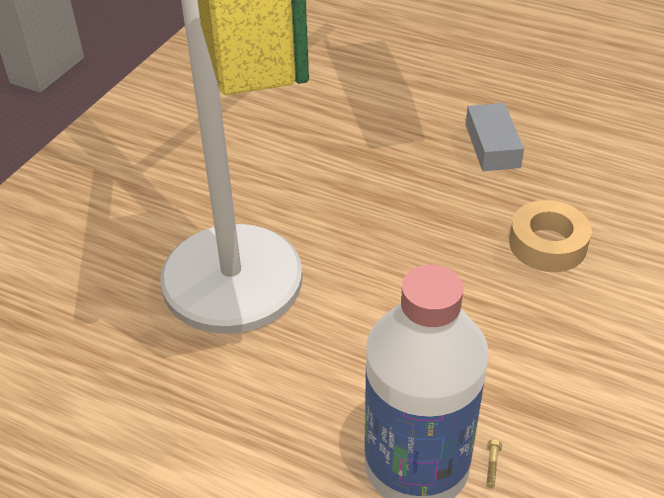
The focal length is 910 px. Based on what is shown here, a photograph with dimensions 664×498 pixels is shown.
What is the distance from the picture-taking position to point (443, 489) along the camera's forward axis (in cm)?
52.3

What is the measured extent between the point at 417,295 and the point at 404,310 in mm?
12

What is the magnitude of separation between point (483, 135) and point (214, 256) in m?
0.248

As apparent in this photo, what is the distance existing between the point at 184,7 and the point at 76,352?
25.3 centimetres

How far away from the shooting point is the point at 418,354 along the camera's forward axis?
0.453 m

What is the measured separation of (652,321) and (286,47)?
36.8 centimetres

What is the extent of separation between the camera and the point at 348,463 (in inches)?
21.92

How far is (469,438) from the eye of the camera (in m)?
0.504

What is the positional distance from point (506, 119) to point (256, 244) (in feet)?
0.812

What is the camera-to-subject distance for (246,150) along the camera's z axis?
0.776m

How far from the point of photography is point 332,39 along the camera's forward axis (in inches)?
35.42

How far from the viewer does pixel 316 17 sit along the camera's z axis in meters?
0.929

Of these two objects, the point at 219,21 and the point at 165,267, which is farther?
the point at 165,267

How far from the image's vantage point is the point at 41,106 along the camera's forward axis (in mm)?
2363

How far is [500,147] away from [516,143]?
1.4cm

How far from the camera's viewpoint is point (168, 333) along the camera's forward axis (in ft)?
2.077

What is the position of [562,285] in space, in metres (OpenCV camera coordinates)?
(0.167, 0.026, 0.659)

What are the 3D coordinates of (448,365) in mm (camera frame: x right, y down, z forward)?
(58, 58, 455)

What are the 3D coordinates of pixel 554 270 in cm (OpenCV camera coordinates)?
(16.3, 1.6, 66.7)
